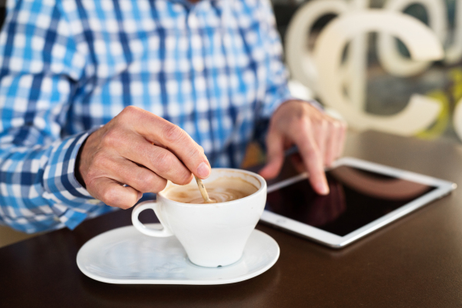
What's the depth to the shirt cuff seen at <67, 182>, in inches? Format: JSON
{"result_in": 25.7}

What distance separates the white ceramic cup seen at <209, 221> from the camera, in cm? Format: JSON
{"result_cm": 54.1}

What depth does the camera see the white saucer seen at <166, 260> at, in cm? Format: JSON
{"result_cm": 58.2}

